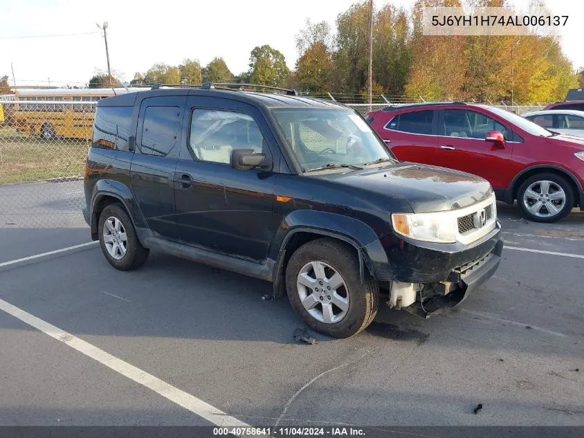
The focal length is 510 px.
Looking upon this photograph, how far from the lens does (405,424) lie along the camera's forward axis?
119 inches

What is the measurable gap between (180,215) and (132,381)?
186cm

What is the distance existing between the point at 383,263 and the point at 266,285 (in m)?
1.89

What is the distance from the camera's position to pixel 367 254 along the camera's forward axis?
3763mm

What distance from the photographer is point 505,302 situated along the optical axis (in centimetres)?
479

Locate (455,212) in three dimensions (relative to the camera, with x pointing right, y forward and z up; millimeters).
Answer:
(1255, 3911, 53)

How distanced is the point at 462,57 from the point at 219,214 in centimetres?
3058

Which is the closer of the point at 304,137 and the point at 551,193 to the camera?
the point at 304,137

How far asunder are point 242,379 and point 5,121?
17.3 meters

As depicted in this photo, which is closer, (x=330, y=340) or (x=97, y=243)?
(x=330, y=340)

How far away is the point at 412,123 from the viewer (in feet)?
29.9

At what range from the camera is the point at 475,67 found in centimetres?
3290

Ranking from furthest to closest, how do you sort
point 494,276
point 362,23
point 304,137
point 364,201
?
1. point 362,23
2. point 494,276
3. point 304,137
4. point 364,201

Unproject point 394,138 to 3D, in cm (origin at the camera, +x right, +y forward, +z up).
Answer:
(185, 920, 145)

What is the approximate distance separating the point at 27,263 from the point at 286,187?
386 centimetres

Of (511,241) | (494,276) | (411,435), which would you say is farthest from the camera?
(511,241)

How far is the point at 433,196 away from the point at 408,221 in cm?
34

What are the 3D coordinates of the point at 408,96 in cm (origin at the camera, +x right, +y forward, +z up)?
(742, 3246, 779)

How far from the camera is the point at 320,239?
4.09m

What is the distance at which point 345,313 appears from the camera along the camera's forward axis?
157 inches

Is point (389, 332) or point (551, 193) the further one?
point (551, 193)

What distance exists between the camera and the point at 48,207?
31.5ft

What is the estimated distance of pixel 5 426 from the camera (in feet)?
9.97
